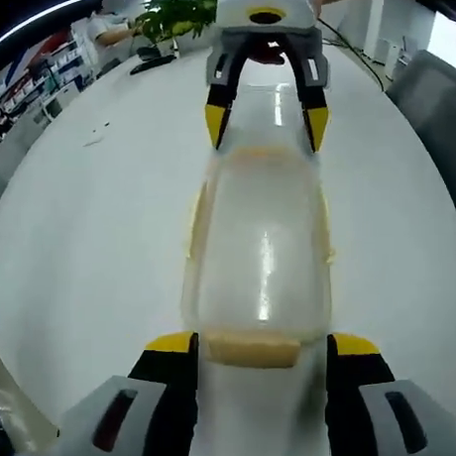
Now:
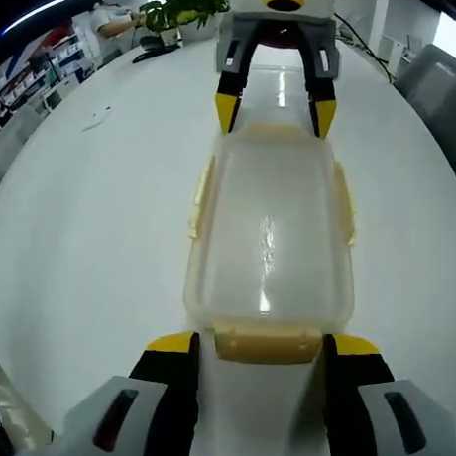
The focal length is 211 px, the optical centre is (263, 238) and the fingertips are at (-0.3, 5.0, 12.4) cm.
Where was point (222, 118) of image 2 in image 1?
[212, 131]
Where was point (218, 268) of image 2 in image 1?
[210, 286]
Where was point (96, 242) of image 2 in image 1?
[99, 256]
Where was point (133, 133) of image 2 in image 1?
[132, 150]
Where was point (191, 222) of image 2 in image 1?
[185, 244]
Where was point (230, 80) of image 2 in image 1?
[219, 92]
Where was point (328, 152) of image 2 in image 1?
[315, 173]
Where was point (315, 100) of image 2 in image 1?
[307, 108]
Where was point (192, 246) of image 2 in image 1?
[187, 265]
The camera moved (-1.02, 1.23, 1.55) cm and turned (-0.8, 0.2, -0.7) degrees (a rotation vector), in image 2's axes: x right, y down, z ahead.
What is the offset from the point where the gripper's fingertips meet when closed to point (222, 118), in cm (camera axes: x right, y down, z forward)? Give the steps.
In image 1: (212, 131)
Lens distortion: too large to triangulate
Depth by eye ≈ 16.5 cm
Right of the camera ≈ -3.7 cm
Down from the camera ≈ -10.9 cm
From the fingertips = (right, down, depth) - fingertips = (-3.7, -10.9, 16.5) - (-0.3, 5.0, 12.4) = (-3.4, -15.9, 4.1) cm
Is that point where the fingertips would close? no
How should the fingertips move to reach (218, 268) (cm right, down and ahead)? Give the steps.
In image 1: (210, 286)
Lens distortion: too large to triangulate
Depth by eye ≈ 14.1 cm
Right of the camera = (x - centre x) · depth / focal length = (218 - 263) · 14.1 / 211 = -3.0 cm
Down from the camera = (y - centre y) · depth / focal length = (268 - 238) · 14.1 / 211 = 2.0 cm
From the fingertips = (right, down, depth) - fingertips = (-3.0, 2.0, 14.1) - (-0.3, 5.0, 12.4) = (-2.7, -3.0, 1.7) cm
Is that point where the fingertips would close? no
